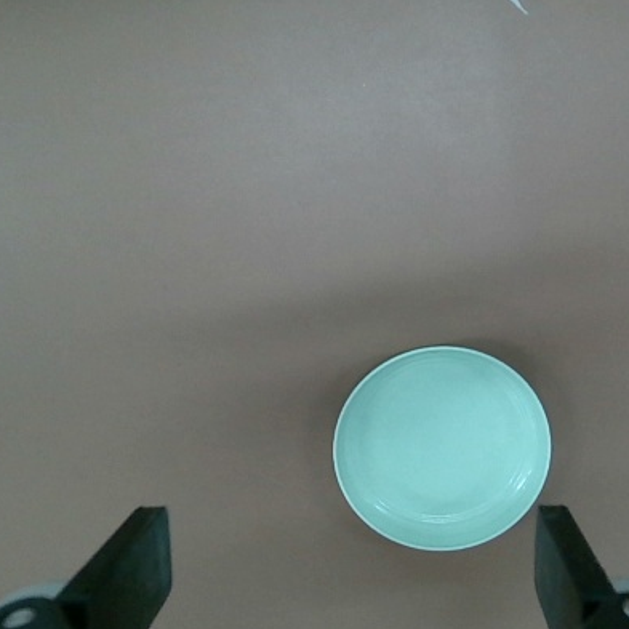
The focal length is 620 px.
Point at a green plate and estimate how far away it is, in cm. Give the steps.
Pixel: (440, 447)
Edge pixels: (333, 448), (549, 448)
Span in pixels = 549 - 333 = 216 px
True span ≈ 19.7 cm
Depth = focal length · true span / span in pixels = 620 · 19.7 / 216 = 56.5 cm
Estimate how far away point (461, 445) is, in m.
0.581
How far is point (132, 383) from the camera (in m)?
0.576
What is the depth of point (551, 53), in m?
0.531
